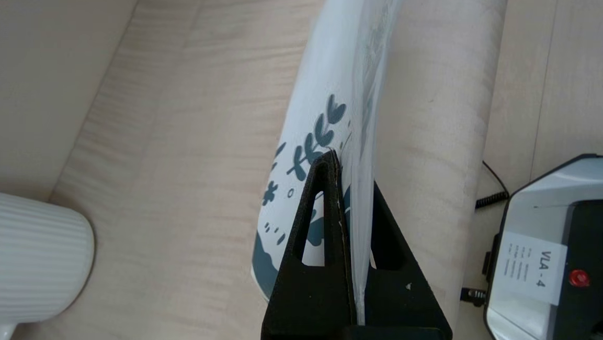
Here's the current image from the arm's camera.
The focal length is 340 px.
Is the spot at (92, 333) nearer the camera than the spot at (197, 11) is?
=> yes
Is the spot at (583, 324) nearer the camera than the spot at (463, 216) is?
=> no
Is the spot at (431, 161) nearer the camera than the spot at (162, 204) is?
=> yes
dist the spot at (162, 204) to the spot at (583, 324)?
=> about 67.0 centimeters
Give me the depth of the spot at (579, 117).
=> about 84.4 centimeters
